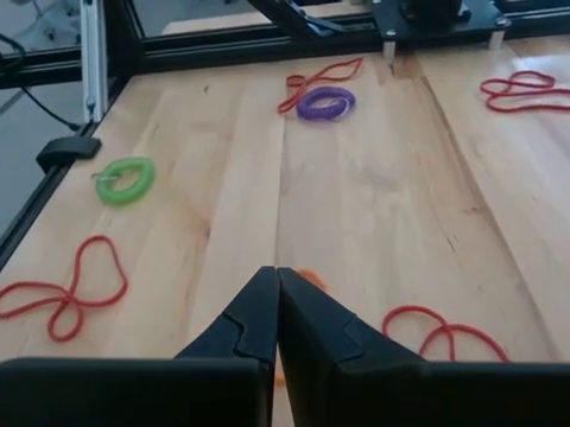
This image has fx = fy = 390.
Straight-line distance, point 270,314 to point 100,262 (meters)? Return JSON. Answer: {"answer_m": 0.216}
Straight-line distance, point 56,320 to point 283,158 (meters)? Return JSON. Answer: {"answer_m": 0.202}
Straight-line distance, point 322,307 to point 207,196 (meters)? Return JSON. Answer: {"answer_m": 0.226}
From the camera, how far is point 322,307 (meters)? Return JSON. Answer: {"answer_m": 0.079}
Of point 207,196 and point 270,314, which lies nearer to the camera? Return JSON. Answer: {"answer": "point 270,314"}
